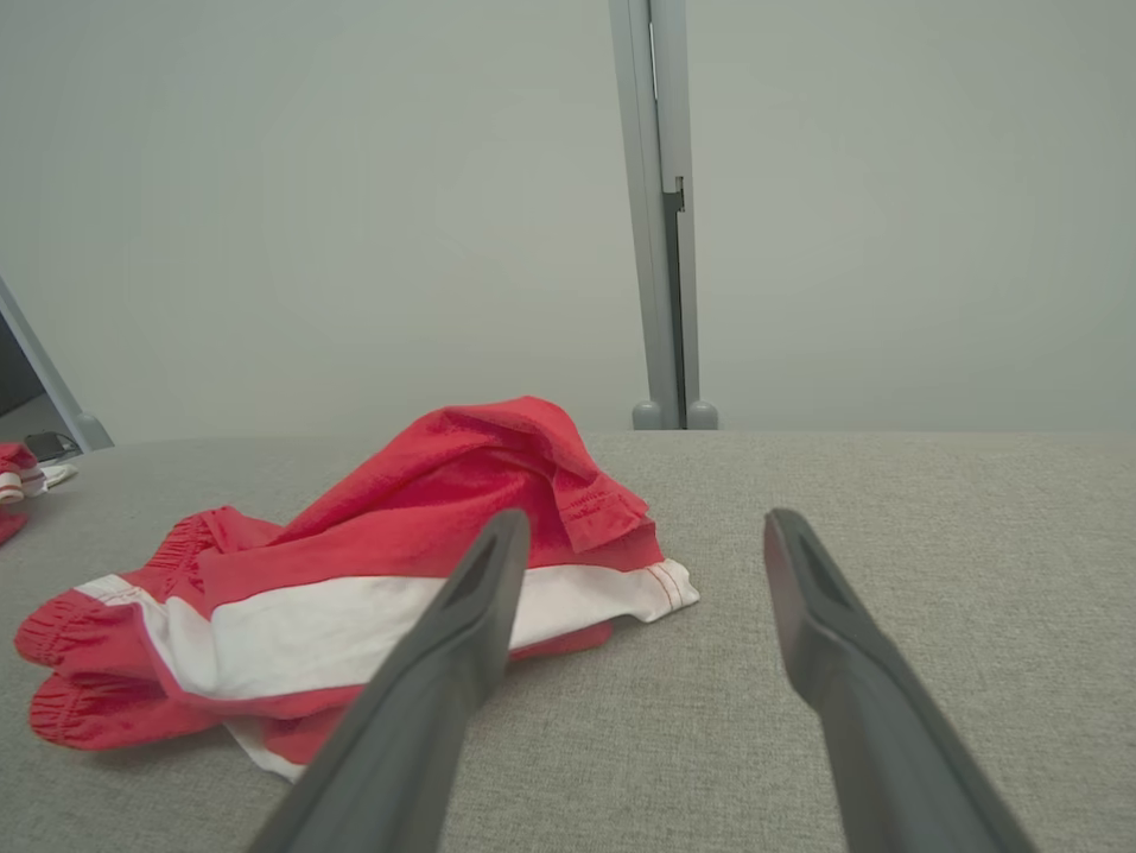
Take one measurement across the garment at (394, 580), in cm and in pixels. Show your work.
Real span ≈ 23.8 cm
Edge pixels: (40, 735), (616, 483)
Span in pixels = sqrt((616 - 40)^2 + (735 - 483)^2) = 629 px
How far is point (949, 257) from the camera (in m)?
0.62
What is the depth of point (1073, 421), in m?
0.68
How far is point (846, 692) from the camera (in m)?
0.07
